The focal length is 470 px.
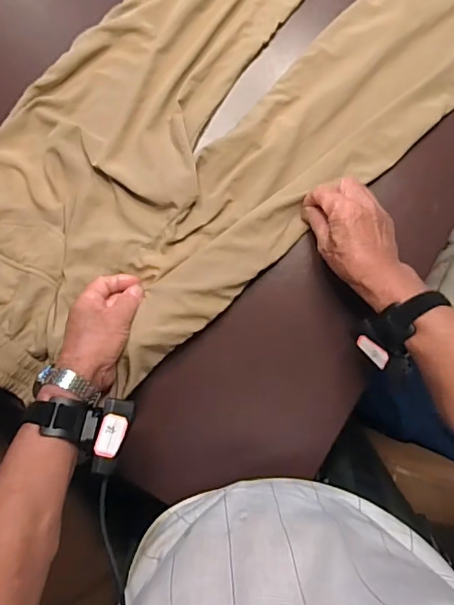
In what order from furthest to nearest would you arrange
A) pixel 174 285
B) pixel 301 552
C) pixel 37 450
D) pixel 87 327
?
pixel 174 285
pixel 87 327
pixel 37 450
pixel 301 552

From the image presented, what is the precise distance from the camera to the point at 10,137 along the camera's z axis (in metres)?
0.584

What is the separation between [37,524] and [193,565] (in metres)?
0.134

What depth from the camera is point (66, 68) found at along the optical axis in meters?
0.581

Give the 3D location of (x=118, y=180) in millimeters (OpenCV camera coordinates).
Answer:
(-134, -154, 567)

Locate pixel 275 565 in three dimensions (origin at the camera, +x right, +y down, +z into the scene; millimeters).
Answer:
(34, 181, 352)

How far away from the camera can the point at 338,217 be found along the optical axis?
49.2 cm

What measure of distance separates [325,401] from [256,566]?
0.264m

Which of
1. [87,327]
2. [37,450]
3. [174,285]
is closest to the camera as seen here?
[37,450]

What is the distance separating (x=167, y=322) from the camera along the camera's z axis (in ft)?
1.791

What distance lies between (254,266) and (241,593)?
32.7 cm

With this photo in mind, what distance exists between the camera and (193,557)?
38.9 cm

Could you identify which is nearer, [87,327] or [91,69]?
[87,327]

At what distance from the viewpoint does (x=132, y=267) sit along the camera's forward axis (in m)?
0.572

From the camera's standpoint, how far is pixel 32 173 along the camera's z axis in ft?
1.916

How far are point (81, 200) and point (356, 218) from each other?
13.31 inches

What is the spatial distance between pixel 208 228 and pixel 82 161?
18.0 centimetres

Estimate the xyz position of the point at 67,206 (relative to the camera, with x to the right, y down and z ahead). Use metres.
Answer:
(-0.202, -0.124, 0.586)

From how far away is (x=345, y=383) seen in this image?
0.580 meters

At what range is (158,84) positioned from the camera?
22.61 inches

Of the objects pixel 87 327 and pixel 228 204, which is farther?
pixel 228 204

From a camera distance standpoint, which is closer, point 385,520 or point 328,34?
point 385,520

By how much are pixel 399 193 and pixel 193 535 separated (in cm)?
44.6
